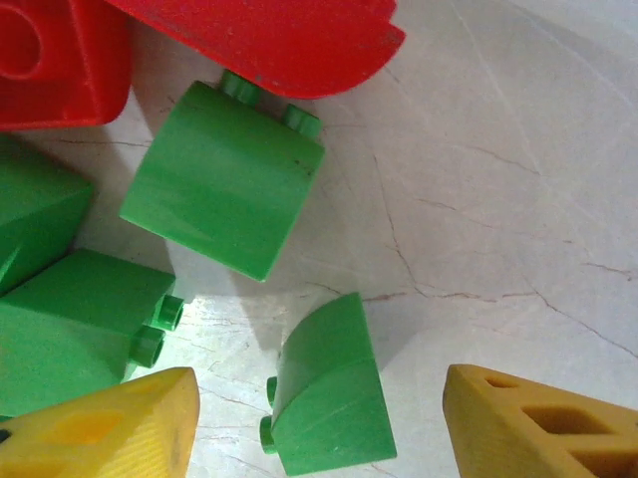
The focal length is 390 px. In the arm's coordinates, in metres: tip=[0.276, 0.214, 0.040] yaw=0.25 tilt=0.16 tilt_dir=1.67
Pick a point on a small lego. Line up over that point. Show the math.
Small lego: at (327, 388)
Where the gripper would land: (320, 387)
Offset right in the picture: about 0.002 m
Offset up in the picture: about 0.000 m
Picture right, in the arm's axes = (cos(yaw), sin(yaw)) = (cos(0.25), sin(0.25)) = (0.969, 0.247)
Picture up, in the arm's axes = (-sin(yaw), cos(yaw)) = (-0.247, 0.969)
Move = offset right * picture right + offset up * picture up = 0.002 * (0.969, 0.247) + 0.000 * (-0.247, 0.969) = (0.002, 0.000) m
New position = tip + move = (0.276, 0.214) + (0.002, 0.000) = (0.278, 0.214) m
Distance to move = sqrt(0.002^2 + 0.000^2) = 0.002 m
Lined up to begin with (within 0.02 m)? 0.002 < 0.02, so yes
